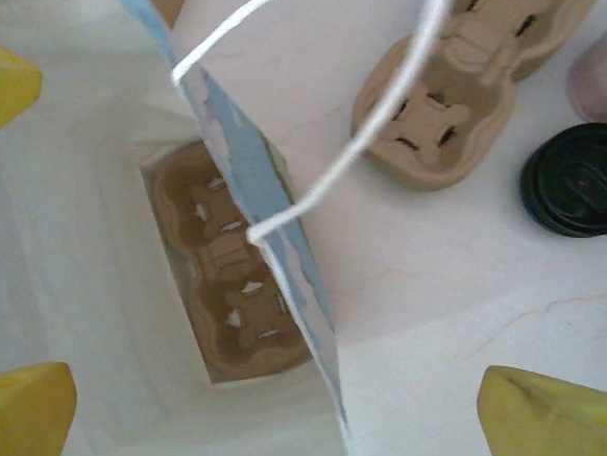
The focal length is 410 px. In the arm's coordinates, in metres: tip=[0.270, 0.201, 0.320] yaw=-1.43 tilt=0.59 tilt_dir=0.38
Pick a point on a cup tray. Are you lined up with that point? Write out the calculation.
Cup tray: pixel (201, 269)
Going straight down, the gripper lands at: (326, 306)
Offset right in the image ≈ -0.112 m
Offset up in the image ≈ 0.034 m
Image right, in the arm's axes = (cos(yaw), sin(yaw)) = (cos(-1.43), sin(-1.43)) = (0.140, -0.990)
Image up, in the arm's axes = (-sin(yaw), cos(yaw)) = (0.990, 0.140)
Move = offset right · image right + offset up · image up = -0.112 · (0.140, -0.990) + 0.034 · (0.990, 0.140) = (0.018, 0.116) m
New position = tip + move = (0.270, 0.201) + (0.018, 0.116) = (0.288, 0.317) m
Length of the move = √(0.018² + 0.116²) = 0.117 m
Lined up (within 0.02 m)? 0.117 ≥ 0.02, so no
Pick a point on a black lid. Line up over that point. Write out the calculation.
Black lid: pixel (568, 181)
Going straight down, the gripper lands at: (326, 306)
Offset right in the image ≈ 0.203 m
Offset up in the image ≈ 0.107 m
Image right, in the arm's axes = (cos(yaw), sin(yaw)) = (cos(-1.43), sin(-1.43)) = (0.140, -0.990)
Image up, in the arm's axes = (-sin(yaw), cos(yaw)) = (0.990, 0.140)
Move = offset right · image right + offset up · image up = 0.203 · (0.140, -0.990) + 0.107 · (0.990, 0.140) = (0.134, -0.186) m
New position = tip + move = (0.270, 0.201) + (0.134, -0.186) = (0.404, 0.015) m
Length of the move = √(0.134² + (-0.186)²) = 0.229 m
Lined up before the move (within 0.02 m)? 0.229 ≥ 0.02, so no
